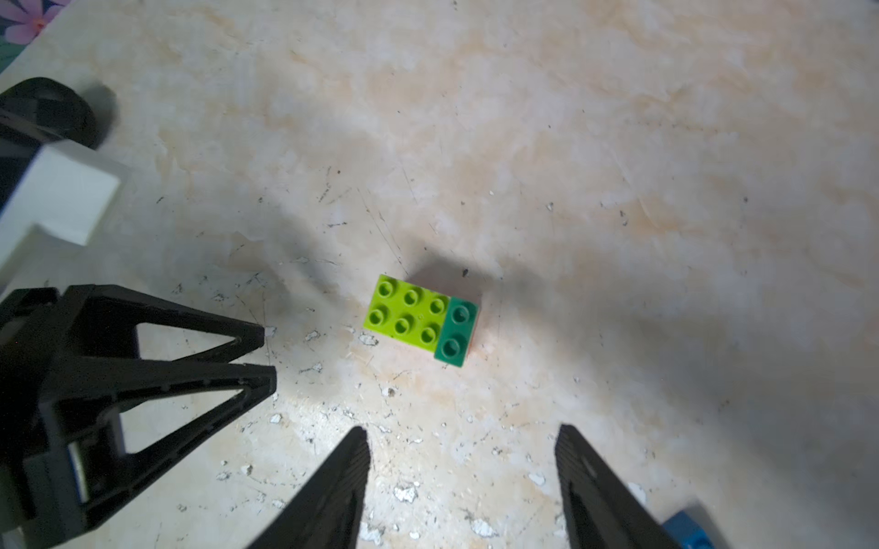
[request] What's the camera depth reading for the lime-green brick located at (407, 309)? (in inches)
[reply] 6.9
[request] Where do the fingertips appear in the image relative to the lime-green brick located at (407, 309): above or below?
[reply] below
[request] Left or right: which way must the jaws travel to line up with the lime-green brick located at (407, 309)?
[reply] left
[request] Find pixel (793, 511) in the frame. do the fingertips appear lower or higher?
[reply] higher
